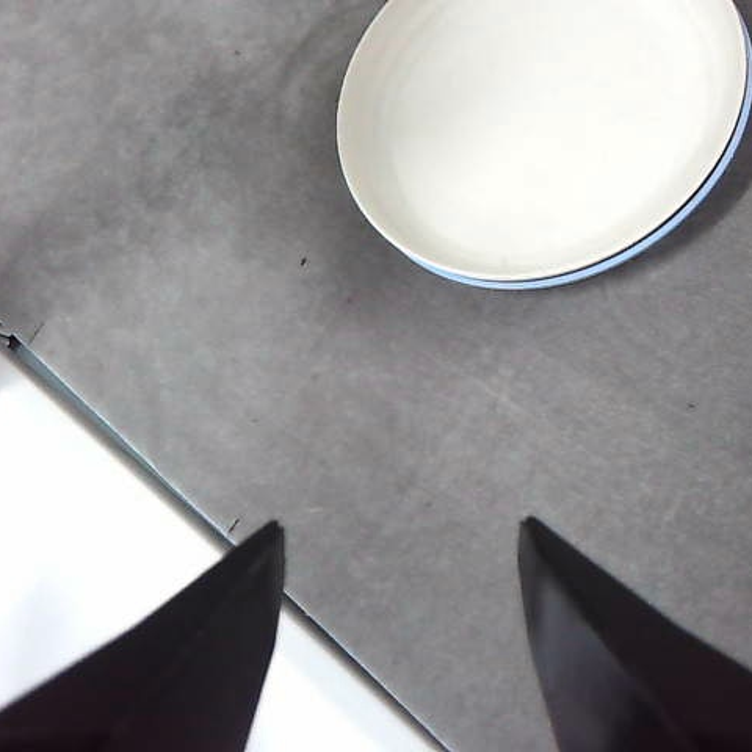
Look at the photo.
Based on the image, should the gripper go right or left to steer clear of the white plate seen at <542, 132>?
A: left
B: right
A
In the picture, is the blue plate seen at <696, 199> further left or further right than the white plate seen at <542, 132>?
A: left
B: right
B
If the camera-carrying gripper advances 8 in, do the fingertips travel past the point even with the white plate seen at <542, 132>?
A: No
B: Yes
A
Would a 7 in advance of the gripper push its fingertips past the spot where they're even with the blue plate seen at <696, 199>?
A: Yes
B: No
B
